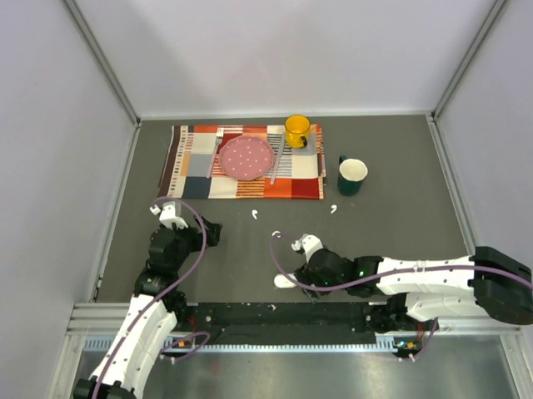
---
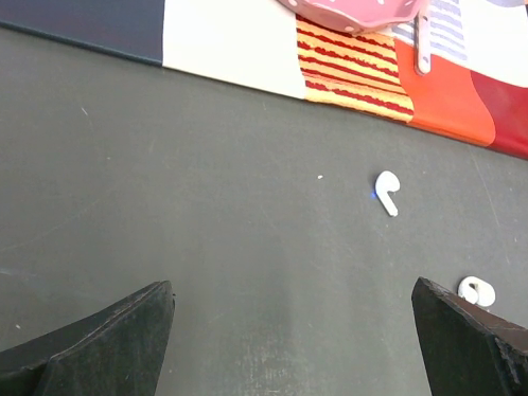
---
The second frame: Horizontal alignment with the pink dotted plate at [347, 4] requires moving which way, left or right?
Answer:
right
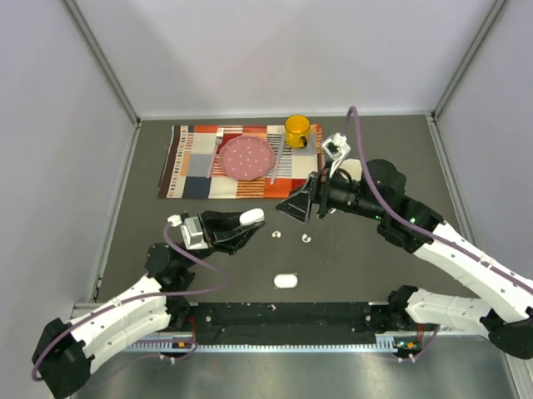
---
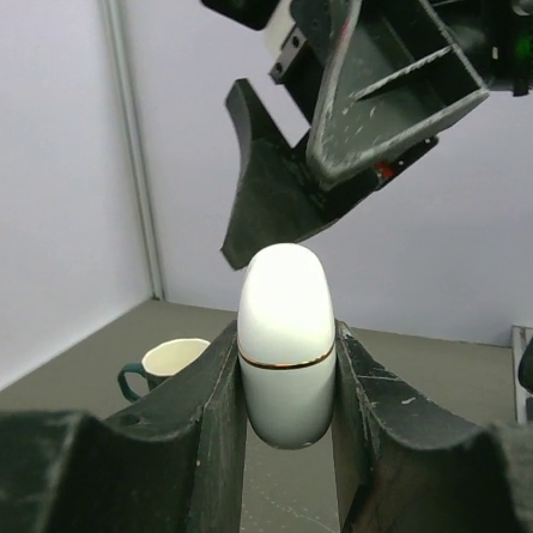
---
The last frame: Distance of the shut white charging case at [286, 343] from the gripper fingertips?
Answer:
0.039m
